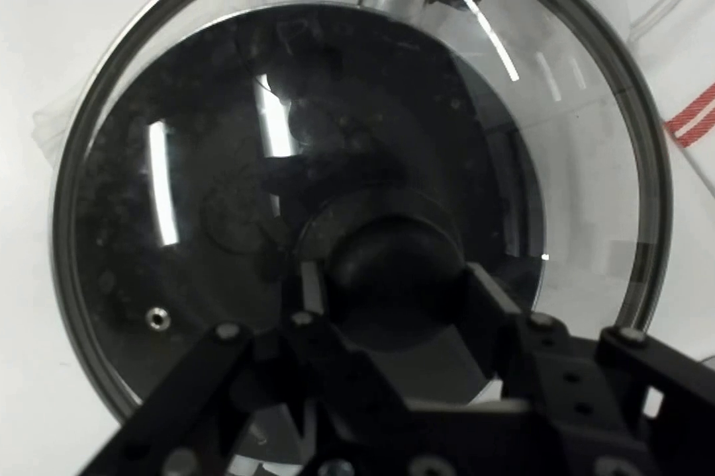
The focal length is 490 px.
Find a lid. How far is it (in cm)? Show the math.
Position in the image: (293, 123)
Edges: (53, 223), (658, 119)
Size in the image = √((658 − 53)² + (223 − 119)²) = 614 px
Real size ≈ 25.8 cm
Depth = focal length × real size ÷ size in the image = 490 × 25.8 ÷ 614 = 20.6 cm
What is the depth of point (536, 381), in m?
0.099
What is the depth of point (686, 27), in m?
0.335
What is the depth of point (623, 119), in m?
0.208
